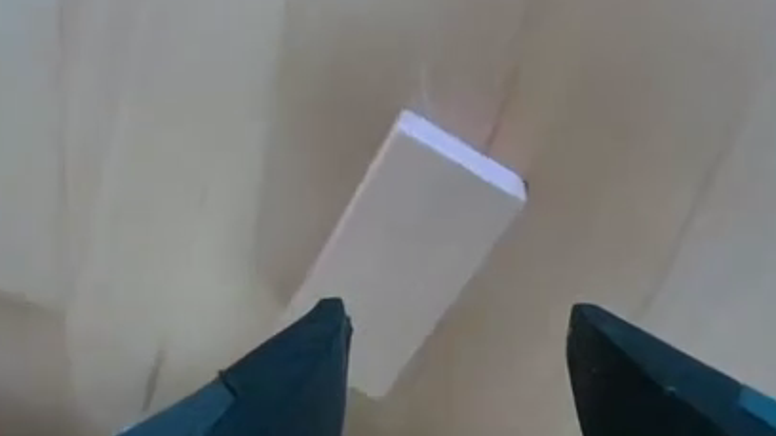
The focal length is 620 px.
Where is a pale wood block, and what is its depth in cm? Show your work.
Pixel: (417, 252)
Edge pixels: (339, 223), (459, 296)
Size in pixels = √((459 - 339)² + (296 - 223)²) = 140 px
Actual size ≈ 3.2 cm
Distance from the camera = focal length × actual size / size in pixels = 620 × 3.2 / 140 = 14.2 cm
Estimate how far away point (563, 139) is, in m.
0.130
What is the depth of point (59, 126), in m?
0.139
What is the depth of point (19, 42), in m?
0.132
